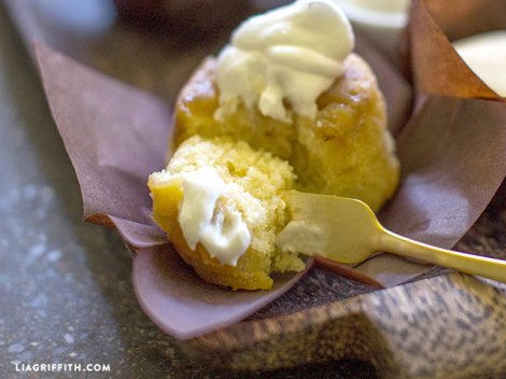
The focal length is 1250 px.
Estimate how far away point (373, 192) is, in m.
0.362
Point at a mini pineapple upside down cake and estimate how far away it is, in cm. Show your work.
Location: (271, 141)
Endpoints: (194, 268), (347, 20)
Size in pixels = sqrt((347 - 194)^2 + (268 - 20)^2) = 291 px
True size ≈ 8.3 cm
Depth = focal length * true size / size in pixels = 1250 * 8.3 / 291 = 35.7 cm
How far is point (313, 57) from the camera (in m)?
0.354
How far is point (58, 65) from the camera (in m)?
0.383
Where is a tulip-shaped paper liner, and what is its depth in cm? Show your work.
Location: (137, 145)
Endpoints: (81, 184), (494, 188)
Size in pixels = sqrt((494 - 81)^2 + (188 - 184)^2) = 413 px
True size ≈ 11.8 cm
Depth = focal length * true size / size in pixels = 1250 * 11.8 / 413 = 35.7 cm
